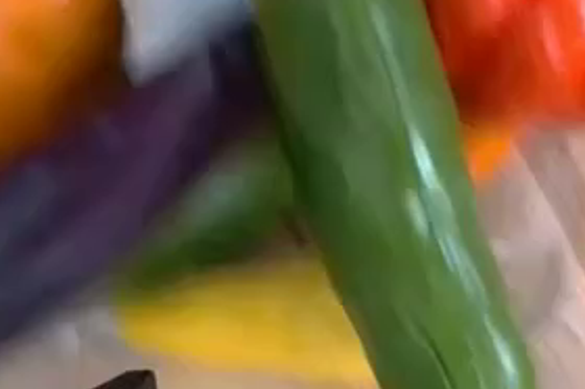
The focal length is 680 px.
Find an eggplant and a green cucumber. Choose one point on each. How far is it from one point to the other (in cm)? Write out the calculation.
Eggplant: pixel (32, 249), depth ~ 16.5 cm
Green cucumber: pixel (395, 218), depth ~ 14.8 cm
Offset across the image ~ 8.8 cm
Depth offset = 16.5 - 14.8 = 1.7 cm
Distance = sqrt(offset across the image**2 + depth offset**2) = sqrt(8.8**2 + 1.7**2) = 9.0 cm
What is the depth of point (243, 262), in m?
0.24
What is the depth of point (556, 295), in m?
0.26
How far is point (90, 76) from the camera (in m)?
0.20
